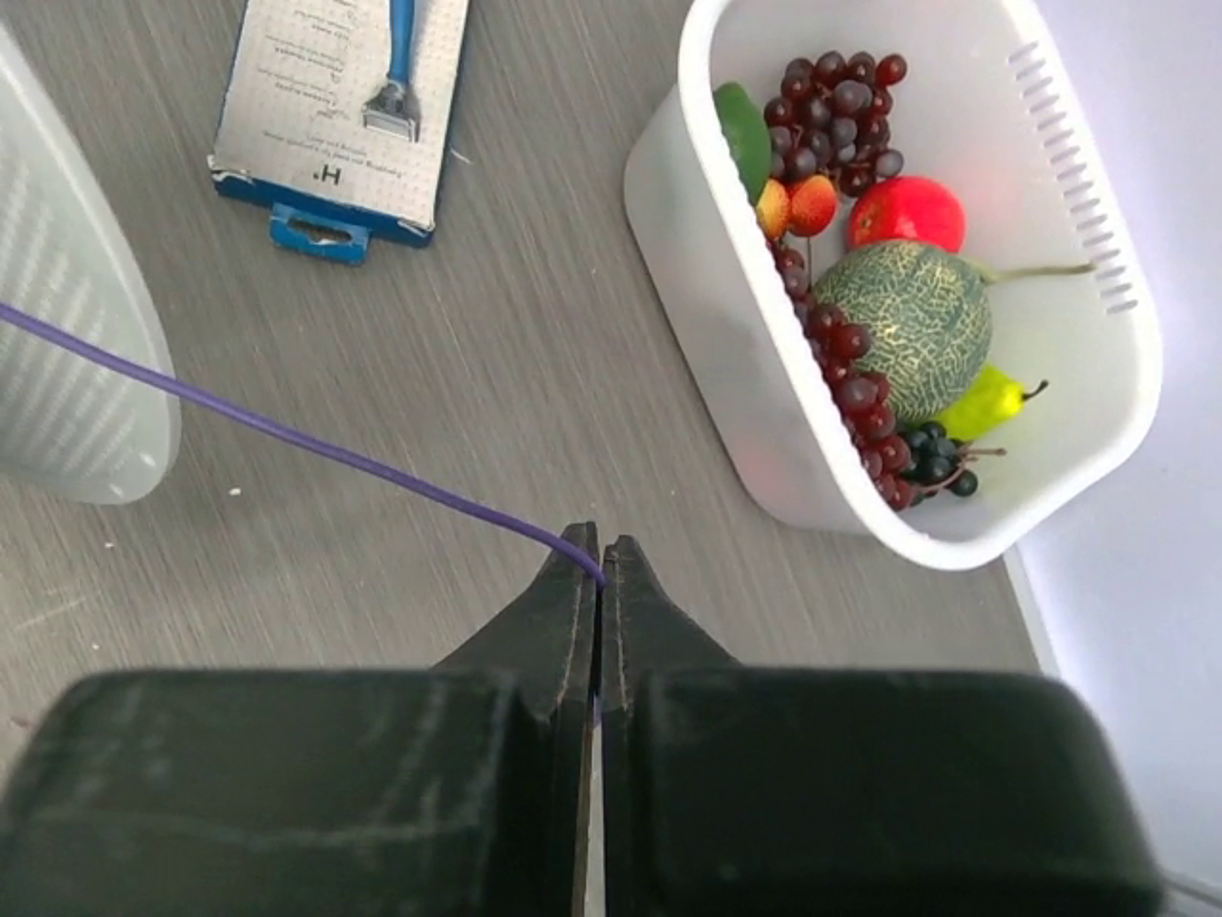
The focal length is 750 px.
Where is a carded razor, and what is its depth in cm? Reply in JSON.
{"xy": [344, 96], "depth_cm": 40.5}
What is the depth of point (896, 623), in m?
0.559
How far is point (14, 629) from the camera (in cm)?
35.0
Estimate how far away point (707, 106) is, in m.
0.358
